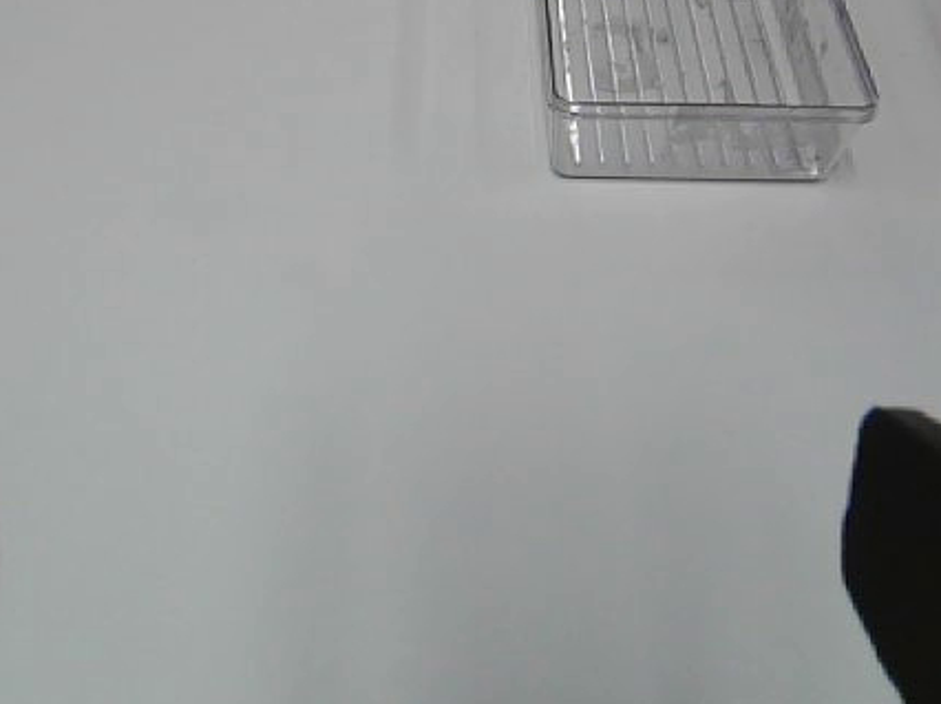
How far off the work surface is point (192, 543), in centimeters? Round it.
0 cm
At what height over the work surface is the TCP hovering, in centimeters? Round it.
24 cm
